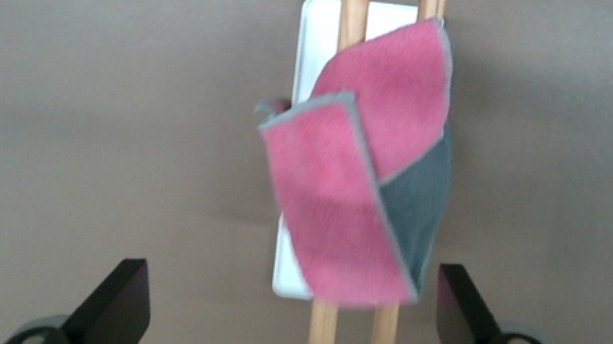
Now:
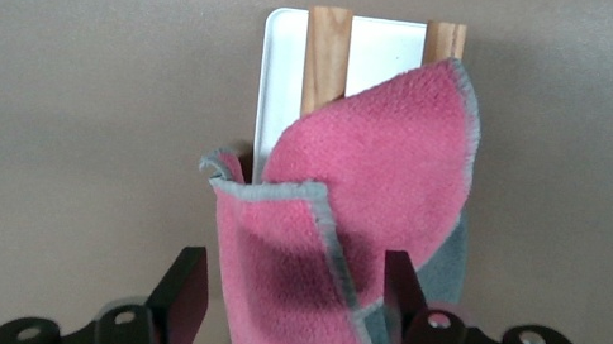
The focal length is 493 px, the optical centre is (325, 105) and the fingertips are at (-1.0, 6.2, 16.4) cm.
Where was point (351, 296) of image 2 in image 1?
[369, 170]
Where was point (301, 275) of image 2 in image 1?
[337, 156]
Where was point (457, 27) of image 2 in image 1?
out of view
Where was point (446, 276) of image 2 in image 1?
[435, 177]
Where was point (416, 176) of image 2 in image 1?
[411, 93]
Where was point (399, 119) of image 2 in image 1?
[400, 53]
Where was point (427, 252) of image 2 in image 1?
[420, 149]
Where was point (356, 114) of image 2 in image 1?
[372, 50]
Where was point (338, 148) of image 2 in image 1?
[362, 71]
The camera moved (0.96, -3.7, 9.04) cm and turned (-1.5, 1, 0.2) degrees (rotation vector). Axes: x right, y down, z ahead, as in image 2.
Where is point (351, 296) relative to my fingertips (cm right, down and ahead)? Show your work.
Match in image 1: (369, 170)
Lens distortion: small
With the camera's turn undone = (369, 170) rotated by (1.5, -1, -0.2) degrees = (360, 157)
Disparity in y = 157 - 296 = -139 px
Pixels from centre = 157 - 105 = 52 px
Depth = (focal length * move down - pixels from centre * move ahead) / disparity = (493 * (-3.7) - 52 * 9.04) / (-139) = (-1824.1 - 470.08) / (-139) = -2294.18 / (-139) = 16.5 cm
Right of the camera = (x - centre x) * depth / focal length = (351 - 325) * 16.5 / 493 = 0.9 cm
Down from the camera = (y - centre y) * depth / focal length = (296 - 105) * 16.5 / 493 = 6.4 cm
Offset = (right, down, depth) - fingertips = (0.9, 6.4, 16.5) - (-1.0, 6.2, 16.4) = (1.9, 0.2, 0.1) cm
If I closed now, would that point be between the fingertips? yes
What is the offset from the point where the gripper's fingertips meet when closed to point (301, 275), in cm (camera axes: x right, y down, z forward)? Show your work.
Match in image 1: (337, 156)
Lens distortion: small
With the camera's turn undone = (337, 156) rotated by (1.5, -1, -0.2) degrees = (329, 143)
Disparity in y = 143 - 275 = -132 px
Pixels from centre = 143 - 105 = 38 px
Depth = (focal length * move down - pixels from centre * move ahead) / disparity = (493 * (-3.7) - 38 * 9.04) / (-132) = (-1824.1 - 343.52) / (-132) = -2167.62 / (-132) = 16.4 cm
Right of the camera = (x - centre x) * depth / focal length = (301 - 325) * 16.4 / 493 = -0.8 cm
Down from the camera = (y - centre y) * depth / focal length = (275 - 105) * 16.4 / 493 = 5.7 cm
Offset = (right, down, depth) - fingertips = (-0.8, 5.7, 16.4) - (-1.0, 6.2, 16.4) = (0.2, -0.5, 0.0) cm
If I closed now, would that point be between the fingertips? yes
